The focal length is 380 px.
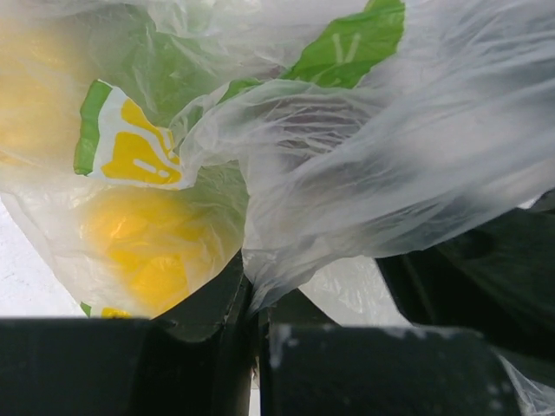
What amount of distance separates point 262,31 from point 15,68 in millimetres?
143

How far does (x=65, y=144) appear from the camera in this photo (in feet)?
0.717

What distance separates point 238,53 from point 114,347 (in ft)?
0.739

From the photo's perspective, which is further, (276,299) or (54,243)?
(54,243)

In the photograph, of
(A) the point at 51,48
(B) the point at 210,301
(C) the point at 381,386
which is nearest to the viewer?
(C) the point at 381,386

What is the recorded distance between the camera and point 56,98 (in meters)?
0.214

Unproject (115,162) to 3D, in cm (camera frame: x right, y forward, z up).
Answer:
(-9.5, 21.8, 2.7)

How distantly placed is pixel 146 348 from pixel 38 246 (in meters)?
0.228

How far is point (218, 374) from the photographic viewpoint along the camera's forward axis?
60 millimetres

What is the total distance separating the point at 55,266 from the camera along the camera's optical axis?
226mm

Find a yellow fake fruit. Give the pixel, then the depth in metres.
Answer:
(136,247), 0.222 metres

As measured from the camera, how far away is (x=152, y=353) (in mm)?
37

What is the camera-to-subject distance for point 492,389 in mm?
29

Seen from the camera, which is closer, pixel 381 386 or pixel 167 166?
pixel 381 386

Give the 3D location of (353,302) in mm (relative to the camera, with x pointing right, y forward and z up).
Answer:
(55, 270, -68)

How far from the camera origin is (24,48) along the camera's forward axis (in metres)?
0.206

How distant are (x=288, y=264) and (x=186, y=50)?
0.529ft

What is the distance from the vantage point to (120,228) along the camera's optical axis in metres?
0.222
